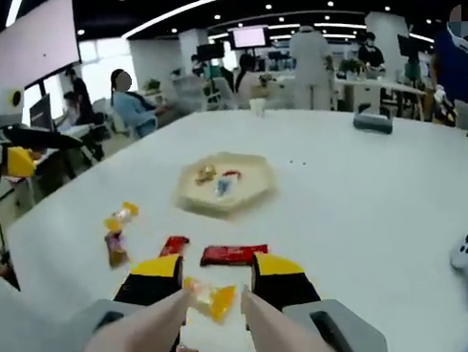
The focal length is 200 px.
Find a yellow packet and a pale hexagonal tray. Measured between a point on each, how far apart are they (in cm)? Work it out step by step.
Yellow packet: at (212, 301), depth ≈ 19.1 cm
Pale hexagonal tray: at (198, 199), depth ≈ 36.4 cm
Difference across the image ≈ 9.5 cm
Depth difference = 36.4 - 19.1 = 17.3 cm
Straight-line distance = sqrt(difference across the image^2 + depth difference^2) = sqrt(9.5^2 + 17.3^2) = 19.7 cm
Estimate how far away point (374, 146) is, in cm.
48.0
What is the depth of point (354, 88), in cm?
202.0
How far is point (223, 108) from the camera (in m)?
2.555
